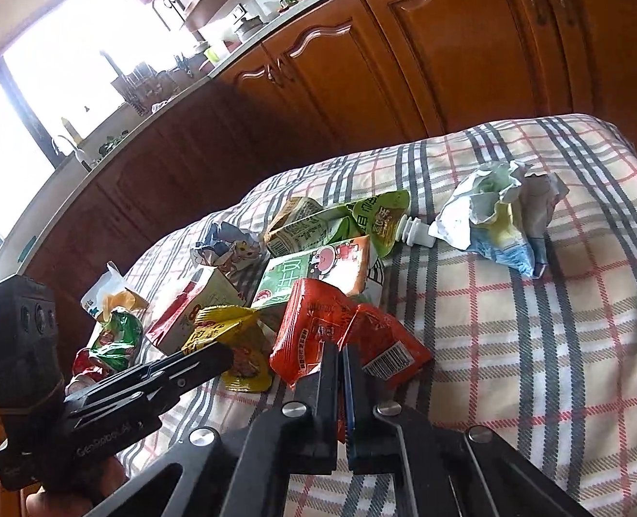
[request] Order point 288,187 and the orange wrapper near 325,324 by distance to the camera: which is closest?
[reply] the orange wrapper near 325,324
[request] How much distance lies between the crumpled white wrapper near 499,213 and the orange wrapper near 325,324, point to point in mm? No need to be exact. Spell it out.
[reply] one hundred one millimetres
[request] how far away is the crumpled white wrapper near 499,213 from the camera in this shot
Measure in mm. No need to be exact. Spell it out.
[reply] one hundred twenty-five millimetres
